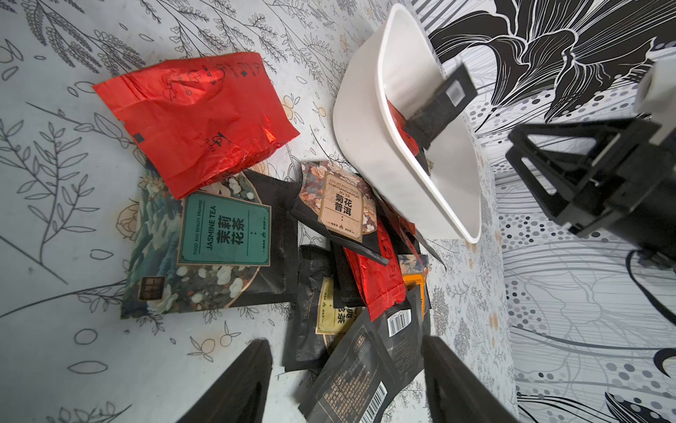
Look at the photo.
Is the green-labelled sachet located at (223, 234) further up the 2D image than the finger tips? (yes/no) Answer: Yes.
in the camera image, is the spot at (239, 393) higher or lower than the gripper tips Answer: The spot at (239, 393) is lower in the camera image.
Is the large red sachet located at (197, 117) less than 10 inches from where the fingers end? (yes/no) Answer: yes
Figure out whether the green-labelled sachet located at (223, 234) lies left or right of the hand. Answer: In this image, the green-labelled sachet located at (223, 234) sits on the gripper's left.
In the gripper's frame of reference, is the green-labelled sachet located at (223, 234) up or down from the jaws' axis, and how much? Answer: Aligning the fingers with the green-labelled sachet located at (223, 234), as seen in the wrist camera, takes a vertical move of 0.7 inches up.
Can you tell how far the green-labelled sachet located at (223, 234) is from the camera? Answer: Relative to the camera, the green-labelled sachet located at (223, 234) sits at a depth of 5.2 inches.
